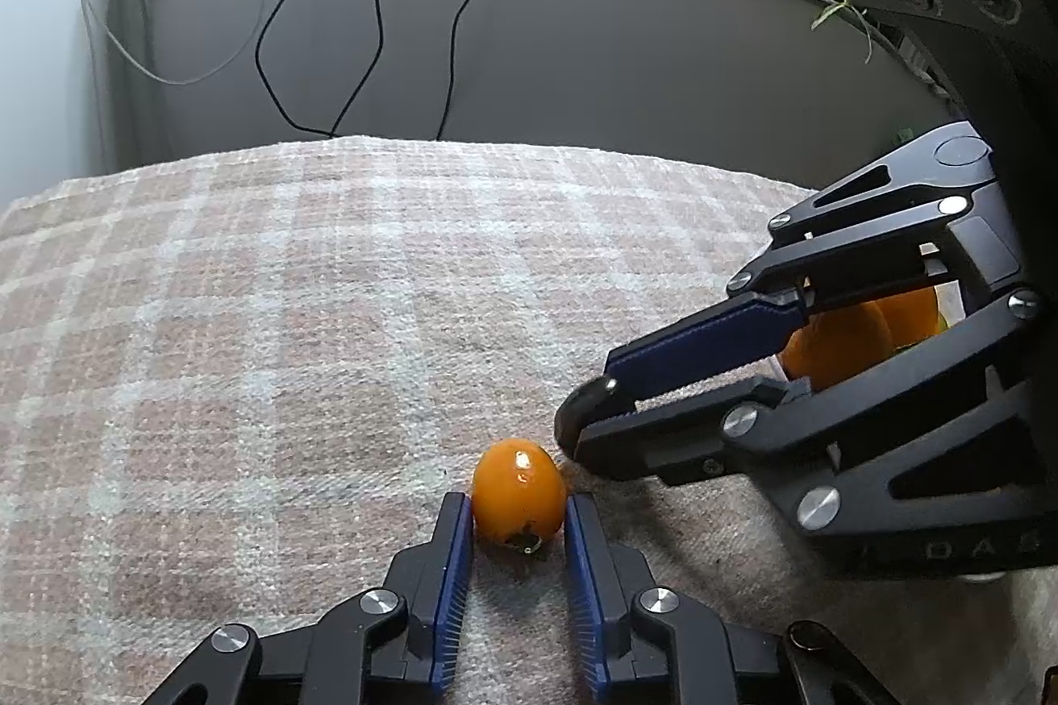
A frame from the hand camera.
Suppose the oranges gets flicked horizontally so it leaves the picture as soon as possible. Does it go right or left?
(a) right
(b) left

a

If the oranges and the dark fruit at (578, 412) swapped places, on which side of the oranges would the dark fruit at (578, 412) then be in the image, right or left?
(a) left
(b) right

b

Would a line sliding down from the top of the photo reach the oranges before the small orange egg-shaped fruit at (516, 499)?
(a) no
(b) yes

b

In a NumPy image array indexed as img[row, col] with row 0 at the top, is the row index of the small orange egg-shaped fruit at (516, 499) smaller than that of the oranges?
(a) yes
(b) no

b

